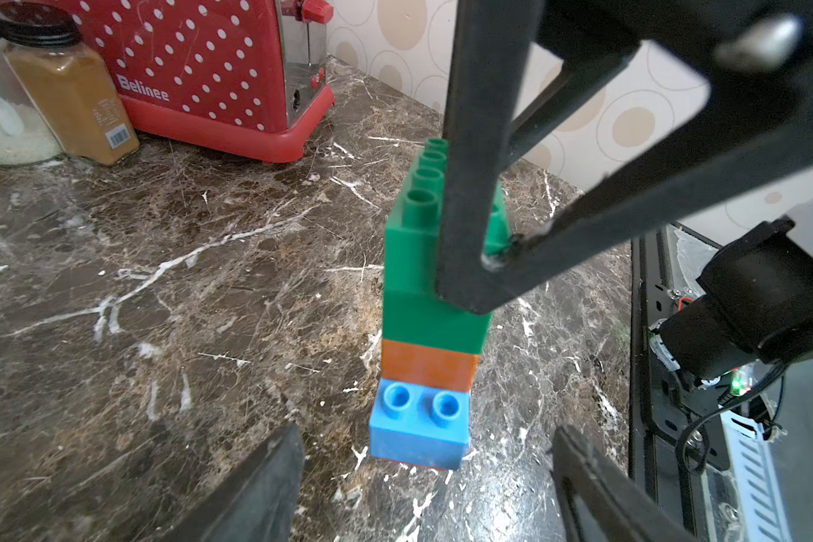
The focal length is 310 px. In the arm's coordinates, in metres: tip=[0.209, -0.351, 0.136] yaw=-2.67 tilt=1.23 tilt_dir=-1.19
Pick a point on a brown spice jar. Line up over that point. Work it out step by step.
Brown spice jar: at (71, 99)
Spot straight below the gripper: (423, 441)
Error right in the picture ~ -0.280 m
Error up in the picture ~ 0.235 m
Picture right, in the arm's axes = (cos(yaw), sin(yaw)) = (cos(-2.67), sin(-2.67)) = (-0.891, -0.454)
Picture up, in the arm's axes = (-sin(yaw), cos(yaw)) = (0.454, -0.891)
Move = error right * picture right + error up * picture up = -0.280 * (-0.891, -0.454) + 0.235 * (0.454, -0.891) = (0.356, -0.082) m
Target = tip + move = (0.209, -0.351) + (0.356, -0.082) = (0.565, -0.433) m
Length of the move = sqrt(0.356**2 + (-0.082)**2) = 0.365 m
Lined up before moving (within 0.02 m)? 0.365 >= 0.02, so no
